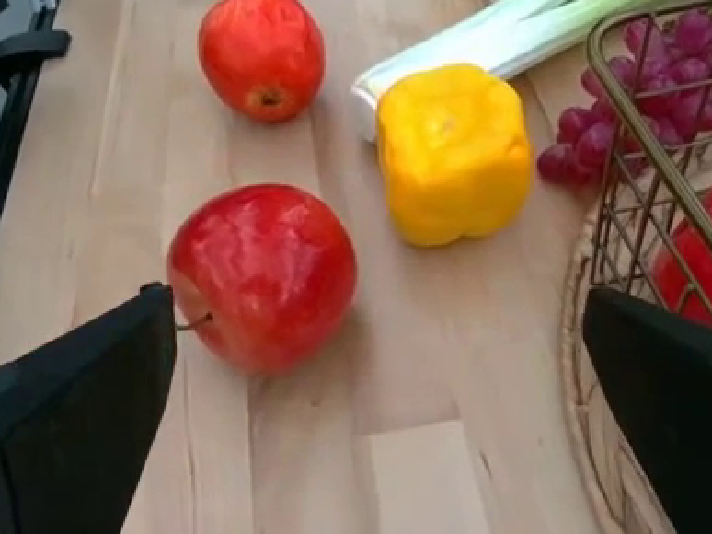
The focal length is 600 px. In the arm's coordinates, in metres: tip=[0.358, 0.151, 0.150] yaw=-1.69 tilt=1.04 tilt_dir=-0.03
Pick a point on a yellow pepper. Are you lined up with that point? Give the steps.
Yellow pepper: at (451, 139)
Going straight down, the gripper lands at: (425, 506)
Gap right in the image ≈ 0.025 m
Gap up in the image ≈ 0.128 m
Image right, in the arm's axes = (cos(yaw), sin(yaw)) = (cos(-1.69), sin(-1.69)) = (-0.119, -0.993)
Image up, in the arm's axes = (-sin(yaw), cos(yaw)) = (0.993, -0.119)
Move = gap right × image right + gap up × image up = 0.025 × (-0.119, -0.993) + 0.128 × (0.993, -0.119) = (0.124, -0.040) m
Goal = tip + move = (0.358, 0.151) + (0.124, -0.040) = (0.482, 0.111) m
Distance to move = √(0.124² + (-0.040)²) = 0.130 m
Lined up (within 0.02 m)? 0.130 ≥ 0.02, so no
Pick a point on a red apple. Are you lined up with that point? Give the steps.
Red apple: at (262, 251)
Going straight down, the gripper lands at: (425, 506)
Gap right in the image ≈ -0.055 m
Gap up in the image ≈ 0.081 m
Image right, in the arm's axes = (cos(yaw), sin(yaw)) = (cos(-1.69), sin(-1.69)) = (-0.119, -0.993)
Image up, in the arm's axes = (-sin(yaw), cos(yaw)) = (0.993, -0.119)
Move = gap right × image right + gap up × image up = -0.055 × (-0.119, -0.993) + 0.081 × (0.993, -0.119) = (0.087, 0.045) m
Goal = tip + move = (0.358, 0.151) + (0.087, 0.045) = (0.445, 0.196) m
Distance to move = √(0.087² + 0.045²) = 0.098 m
Lined up (within 0.02 m)? 0.098 ≥ 0.02, so no
